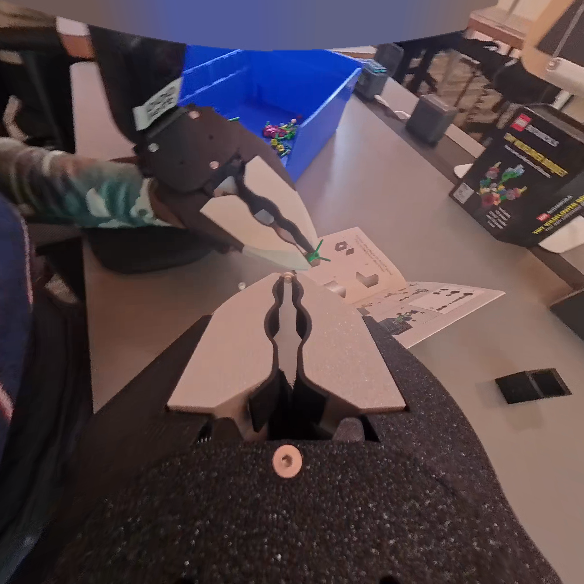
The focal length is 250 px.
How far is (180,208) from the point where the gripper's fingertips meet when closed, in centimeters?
9.7

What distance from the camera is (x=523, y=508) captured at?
192 millimetres

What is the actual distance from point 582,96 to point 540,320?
12.17 inches

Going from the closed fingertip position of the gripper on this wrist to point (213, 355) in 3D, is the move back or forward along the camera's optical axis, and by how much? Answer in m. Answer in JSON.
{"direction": "back", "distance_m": 0.066}

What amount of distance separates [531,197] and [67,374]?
1.785 feet

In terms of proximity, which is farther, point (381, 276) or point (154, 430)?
point (381, 276)

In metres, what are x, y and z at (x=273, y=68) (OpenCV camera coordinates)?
(-0.033, -0.409, 0.449)

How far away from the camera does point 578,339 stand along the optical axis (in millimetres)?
292

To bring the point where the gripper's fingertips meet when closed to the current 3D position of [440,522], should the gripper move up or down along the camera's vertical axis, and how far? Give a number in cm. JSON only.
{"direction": "down", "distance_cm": 4.8}

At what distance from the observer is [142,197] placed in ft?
0.707

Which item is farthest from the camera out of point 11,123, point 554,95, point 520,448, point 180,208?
point 554,95

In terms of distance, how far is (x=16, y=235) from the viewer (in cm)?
17.3

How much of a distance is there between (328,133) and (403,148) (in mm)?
177

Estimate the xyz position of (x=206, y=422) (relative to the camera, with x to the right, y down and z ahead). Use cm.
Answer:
(-2.1, 3.2, 6.1)

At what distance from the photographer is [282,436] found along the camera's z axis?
0.194 metres

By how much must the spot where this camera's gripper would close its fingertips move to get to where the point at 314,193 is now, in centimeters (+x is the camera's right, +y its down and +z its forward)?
(3.6, -13.9, 22.2)

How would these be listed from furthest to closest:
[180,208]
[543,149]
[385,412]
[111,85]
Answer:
[543,149] > [180,208] > [111,85] > [385,412]

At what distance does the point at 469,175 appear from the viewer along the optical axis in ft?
1.250

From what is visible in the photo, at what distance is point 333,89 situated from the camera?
437 mm

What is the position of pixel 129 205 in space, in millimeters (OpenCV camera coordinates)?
(-148, -79, 222)

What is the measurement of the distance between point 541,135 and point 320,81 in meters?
0.343

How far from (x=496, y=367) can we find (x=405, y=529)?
291mm

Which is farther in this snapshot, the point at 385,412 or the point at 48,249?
the point at 48,249

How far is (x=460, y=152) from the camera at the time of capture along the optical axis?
0.513 m

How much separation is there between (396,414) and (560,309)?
385 millimetres

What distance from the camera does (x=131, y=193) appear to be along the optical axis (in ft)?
0.710

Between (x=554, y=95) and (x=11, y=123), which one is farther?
(x=554, y=95)
